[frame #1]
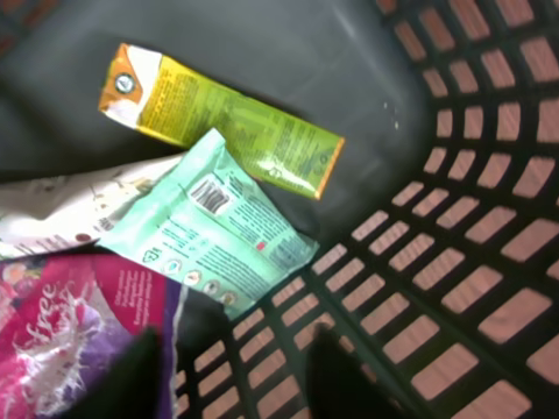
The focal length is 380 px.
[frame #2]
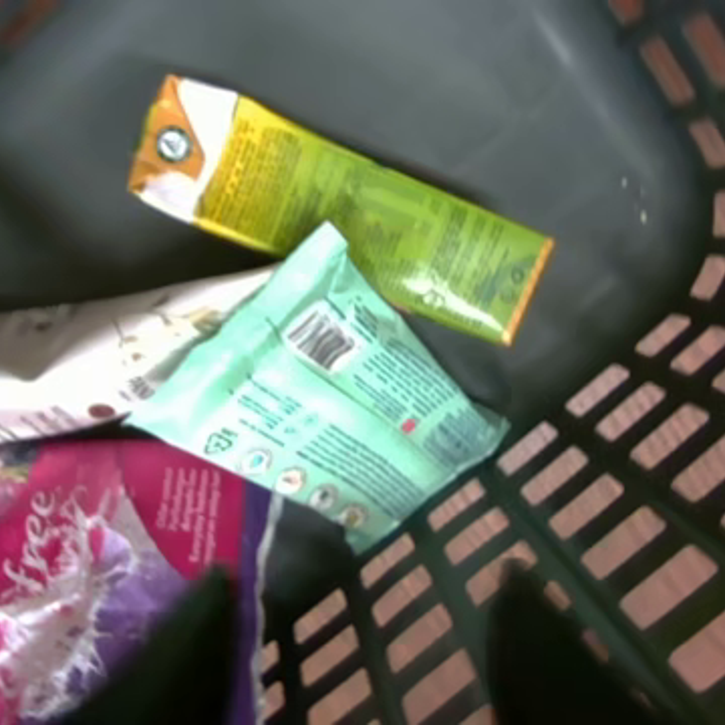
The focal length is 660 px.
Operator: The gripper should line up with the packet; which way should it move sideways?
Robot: left
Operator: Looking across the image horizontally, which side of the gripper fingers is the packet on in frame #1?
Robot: left
